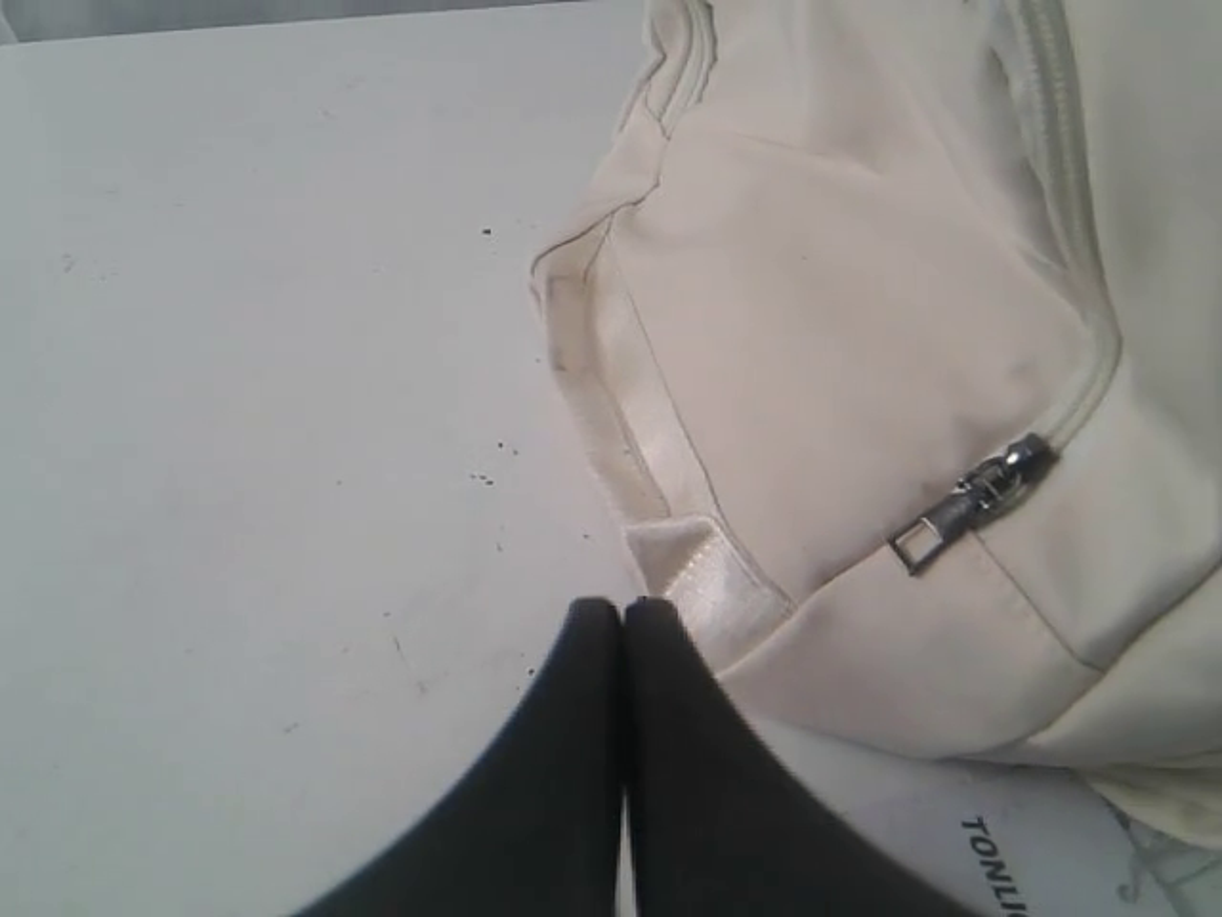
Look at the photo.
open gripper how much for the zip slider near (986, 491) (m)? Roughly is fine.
0.01 metres

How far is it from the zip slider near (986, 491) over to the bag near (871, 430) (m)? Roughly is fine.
0.03 metres

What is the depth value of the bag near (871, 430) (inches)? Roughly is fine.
9 inches

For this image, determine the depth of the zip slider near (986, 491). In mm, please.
215 millimetres

